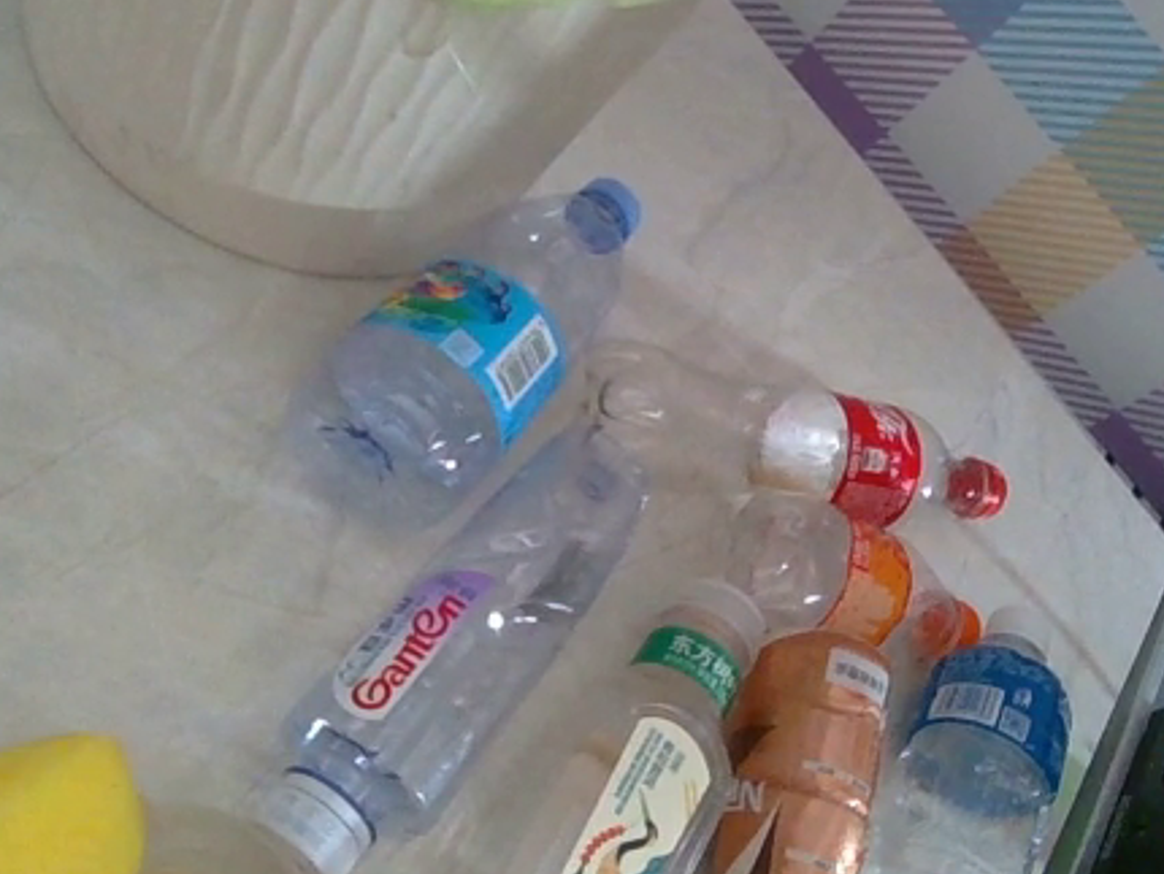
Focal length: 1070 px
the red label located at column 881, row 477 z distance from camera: 477 millimeters
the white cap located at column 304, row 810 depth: 295 millimeters
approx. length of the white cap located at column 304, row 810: 32 millimeters
